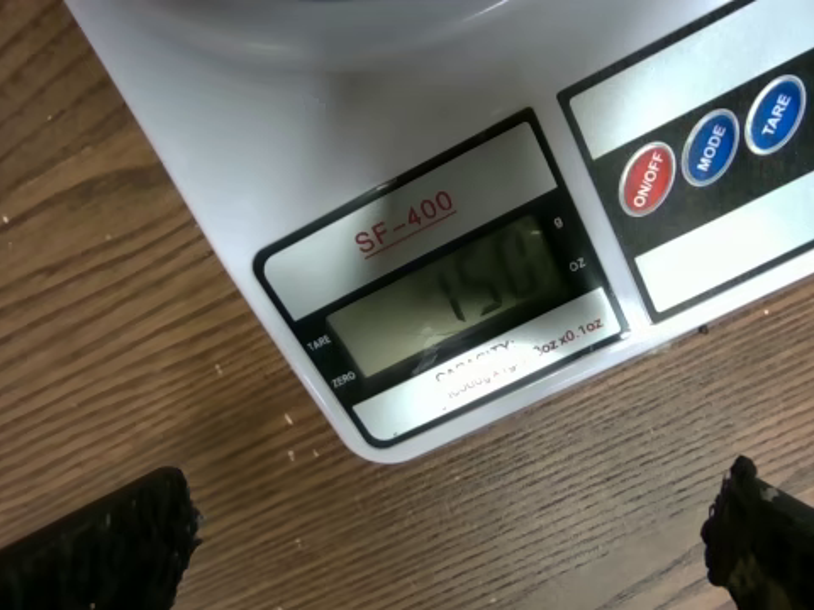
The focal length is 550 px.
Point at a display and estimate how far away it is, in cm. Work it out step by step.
Position in the image: (497, 273)
Endpoints: (348, 352), (550, 255)
Size in pixels = √((550 - 348)² + (352 - 255)²) = 224 px
Actual size ≈ 5.1 cm
Depth = focal length × actual size / size in pixels = 550 × 5.1 / 224 = 12.5 cm
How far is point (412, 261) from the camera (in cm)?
12.0
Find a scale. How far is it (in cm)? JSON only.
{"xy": [501, 183], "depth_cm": 11.5}
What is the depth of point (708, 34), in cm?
10.7
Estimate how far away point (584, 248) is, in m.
0.121
